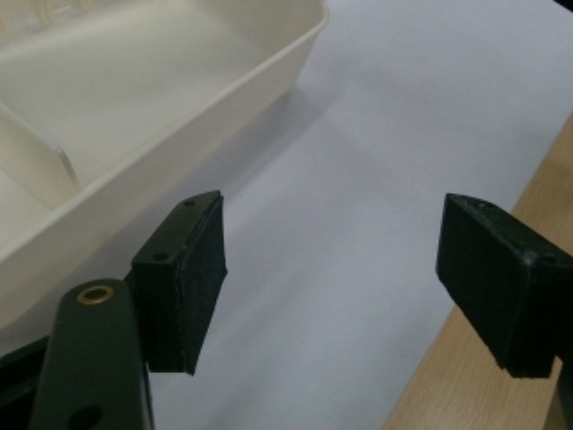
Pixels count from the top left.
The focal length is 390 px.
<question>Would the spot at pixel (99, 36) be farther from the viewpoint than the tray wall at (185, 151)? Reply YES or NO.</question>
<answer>YES</answer>
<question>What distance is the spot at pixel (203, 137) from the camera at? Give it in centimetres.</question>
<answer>17.1cm</answer>
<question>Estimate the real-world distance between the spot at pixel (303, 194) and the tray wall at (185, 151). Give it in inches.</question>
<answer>2.7in</answer>
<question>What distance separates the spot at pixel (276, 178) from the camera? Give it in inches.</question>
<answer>8.2in</answer>
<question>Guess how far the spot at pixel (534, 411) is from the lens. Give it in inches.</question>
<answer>7.7in</answer>
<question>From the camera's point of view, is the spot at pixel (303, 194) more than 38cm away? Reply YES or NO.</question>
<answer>NO</answer>
